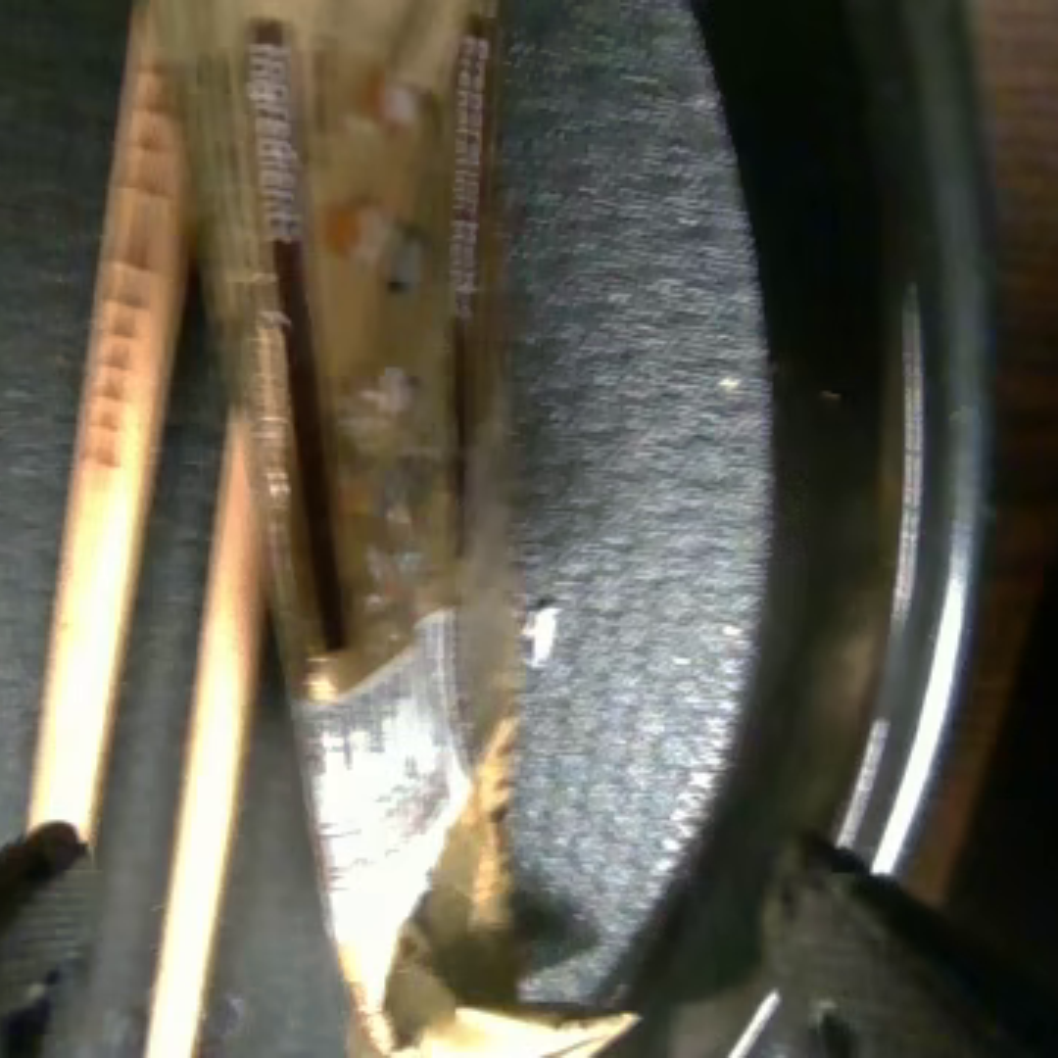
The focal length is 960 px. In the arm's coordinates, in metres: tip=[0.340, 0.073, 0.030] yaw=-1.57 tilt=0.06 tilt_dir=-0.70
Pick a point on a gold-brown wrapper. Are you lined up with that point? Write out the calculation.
Gold-brown wrapper: at (298, 145)
Going straight down, the gripper lands at: (413, 683)
Error right in the picture ≈ -0.010 m
Error up in the picture ≈ 0.067 m
Picture right, in the arm's axes = (cos(yaw), sin(yaw)) = (cos(-1.57), sin(-1.57)) = (0.001, -1.000)
Picture up, in the arm's axes = (-sin(yaw), cos(yaw)) = (1.000, 0.001)
Move = error right · picture right + error up · picture up = -0.010 · (0.001, -1.000) + 0.067 · (1.000, 0.001) = (0.067, 0.010) m
Target = tip + move = (0.340, 0.073) + (0.067, 0.010) = (0.407, 0.083) m
Distance to move = √(0.067² + 0.010²) = 0.068 m
Lined up (within 0.02 m)? 0.068 ≥ 0.02, so no
